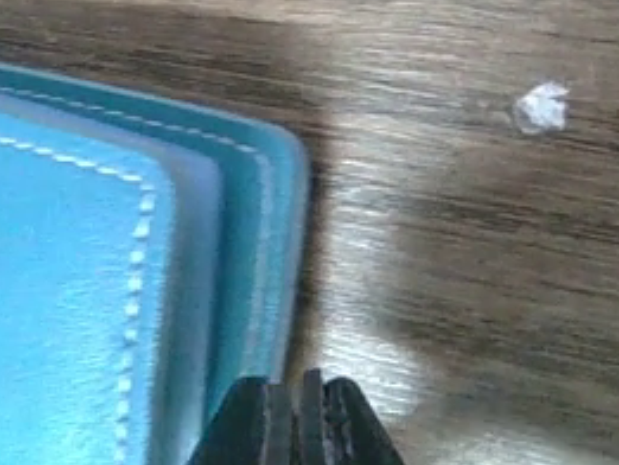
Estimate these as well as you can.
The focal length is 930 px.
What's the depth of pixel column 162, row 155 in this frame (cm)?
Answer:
About 9.6 cm.
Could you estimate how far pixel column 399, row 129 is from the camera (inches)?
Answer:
About 4.0 in.
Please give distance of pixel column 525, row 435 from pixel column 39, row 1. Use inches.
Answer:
About 3.1 in.
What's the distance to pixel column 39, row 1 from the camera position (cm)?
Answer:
About 11.8 cm.
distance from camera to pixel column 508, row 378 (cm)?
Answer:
About 10.6 cm.
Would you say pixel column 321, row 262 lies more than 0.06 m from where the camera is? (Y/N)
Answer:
Y.
